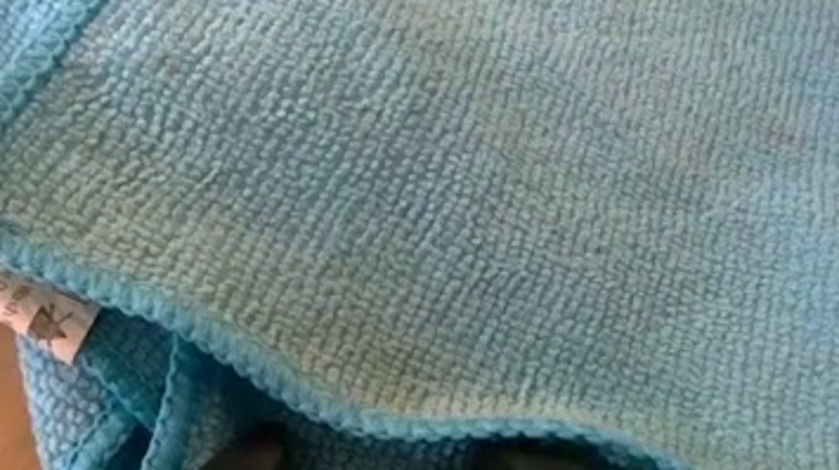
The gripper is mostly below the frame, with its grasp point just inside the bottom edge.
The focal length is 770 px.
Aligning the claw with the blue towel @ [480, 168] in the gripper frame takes 1.6 cm right and 3.7 cm up.
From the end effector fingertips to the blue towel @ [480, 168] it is 5.1 cm.
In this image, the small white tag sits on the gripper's left.
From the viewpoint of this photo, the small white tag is 10.8 cm away.
